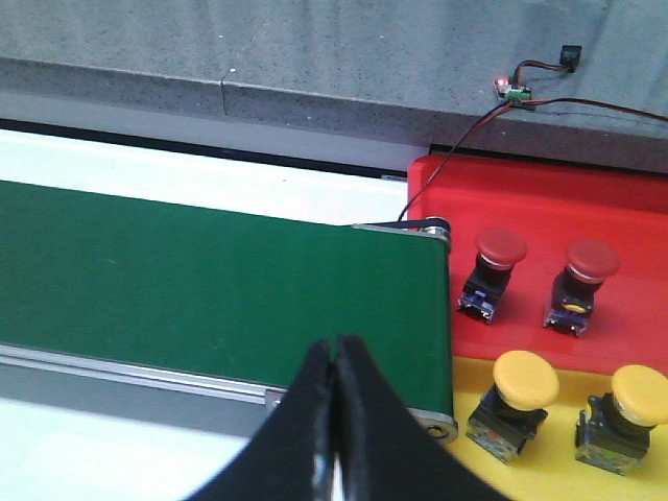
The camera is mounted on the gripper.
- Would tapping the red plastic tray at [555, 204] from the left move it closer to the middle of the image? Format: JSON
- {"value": "no"}
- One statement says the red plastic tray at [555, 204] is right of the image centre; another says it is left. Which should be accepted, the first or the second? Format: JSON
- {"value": "the first"}
